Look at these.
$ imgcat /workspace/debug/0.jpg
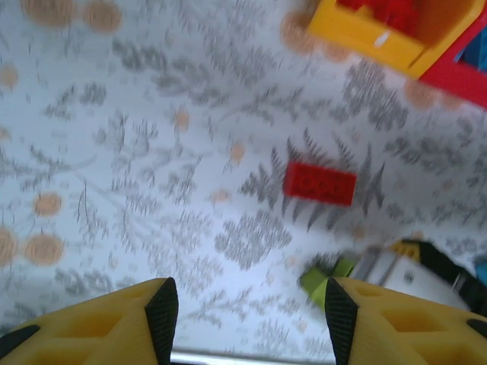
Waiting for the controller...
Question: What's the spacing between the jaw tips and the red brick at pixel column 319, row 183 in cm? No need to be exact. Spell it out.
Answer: twenty centimetres

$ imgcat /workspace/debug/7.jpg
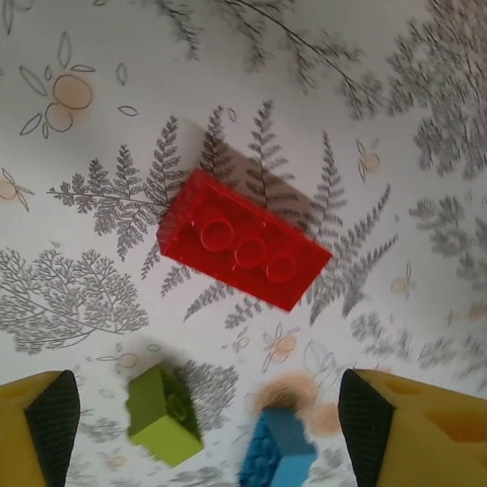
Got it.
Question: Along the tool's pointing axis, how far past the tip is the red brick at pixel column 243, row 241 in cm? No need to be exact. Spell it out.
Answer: seven centimetres

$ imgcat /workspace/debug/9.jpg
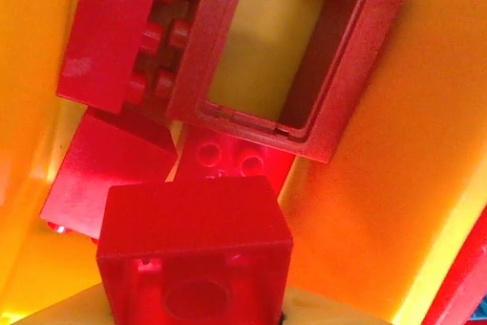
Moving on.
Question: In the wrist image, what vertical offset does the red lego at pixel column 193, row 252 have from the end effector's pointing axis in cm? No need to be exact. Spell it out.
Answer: three centimetres up

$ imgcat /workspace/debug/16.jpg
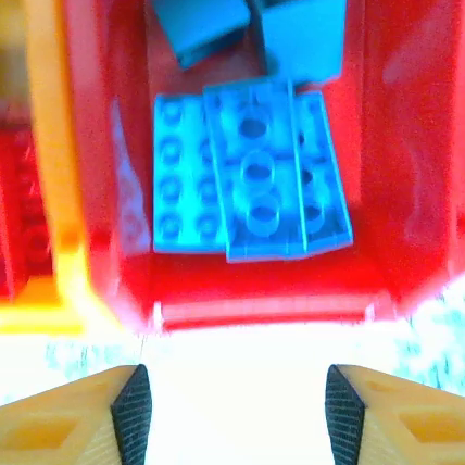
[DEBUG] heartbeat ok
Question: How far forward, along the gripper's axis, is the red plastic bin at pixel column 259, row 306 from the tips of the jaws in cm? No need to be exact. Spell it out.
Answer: seven centimetres

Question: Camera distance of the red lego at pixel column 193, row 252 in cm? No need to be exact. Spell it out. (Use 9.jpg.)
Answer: six centimetres

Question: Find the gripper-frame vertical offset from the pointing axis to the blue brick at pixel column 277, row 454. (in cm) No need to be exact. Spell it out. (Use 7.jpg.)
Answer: twelve centimetres down

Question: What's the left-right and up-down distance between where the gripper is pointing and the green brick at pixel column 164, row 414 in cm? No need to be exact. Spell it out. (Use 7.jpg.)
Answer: two centimetres left, seven centimetres down

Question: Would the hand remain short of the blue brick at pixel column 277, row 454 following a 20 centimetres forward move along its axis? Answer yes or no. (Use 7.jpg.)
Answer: no

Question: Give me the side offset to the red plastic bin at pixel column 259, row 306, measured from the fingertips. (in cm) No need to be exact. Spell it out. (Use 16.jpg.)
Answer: one centimetre right

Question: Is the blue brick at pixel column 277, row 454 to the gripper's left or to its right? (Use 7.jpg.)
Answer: right

